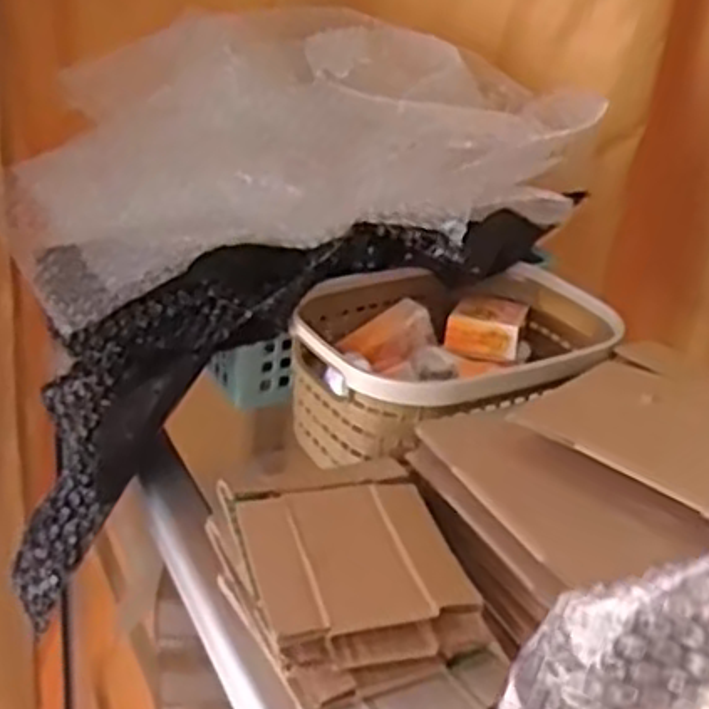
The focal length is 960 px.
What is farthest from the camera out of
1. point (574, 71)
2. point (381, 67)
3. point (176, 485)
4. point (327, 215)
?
point (574, 71)

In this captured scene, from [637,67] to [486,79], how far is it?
135 millimetres

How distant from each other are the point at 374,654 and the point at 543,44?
60.0 centimetres

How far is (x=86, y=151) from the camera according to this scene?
0.720m

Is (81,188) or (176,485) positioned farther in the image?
(81,188)

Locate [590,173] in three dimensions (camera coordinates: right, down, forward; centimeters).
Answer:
(21.9, -16.9, 88.2)

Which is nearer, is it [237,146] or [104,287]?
[104,287]

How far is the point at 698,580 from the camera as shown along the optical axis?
13.23 inches

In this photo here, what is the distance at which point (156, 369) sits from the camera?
0.651 meters

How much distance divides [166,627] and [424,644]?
26.7cm

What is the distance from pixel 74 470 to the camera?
64.1 cm

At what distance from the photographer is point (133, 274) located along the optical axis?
663 mm

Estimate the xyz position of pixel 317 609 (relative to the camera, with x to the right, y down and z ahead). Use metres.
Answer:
(-0.017, 0.115, 0.455)

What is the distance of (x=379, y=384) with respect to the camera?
0.589 m

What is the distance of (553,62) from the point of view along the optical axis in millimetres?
864

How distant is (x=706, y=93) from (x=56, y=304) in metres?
0.625

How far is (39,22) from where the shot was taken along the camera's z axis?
0.685 m

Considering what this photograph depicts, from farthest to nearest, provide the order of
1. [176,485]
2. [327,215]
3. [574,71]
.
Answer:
[574,71] → [327,215] → [176,485]

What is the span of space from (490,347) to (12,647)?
0.514 meters

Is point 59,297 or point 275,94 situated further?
point 275,94

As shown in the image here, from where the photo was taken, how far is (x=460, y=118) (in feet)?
2.557

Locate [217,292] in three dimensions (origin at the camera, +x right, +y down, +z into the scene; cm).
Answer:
(-9.5, -4.3, 65.8)
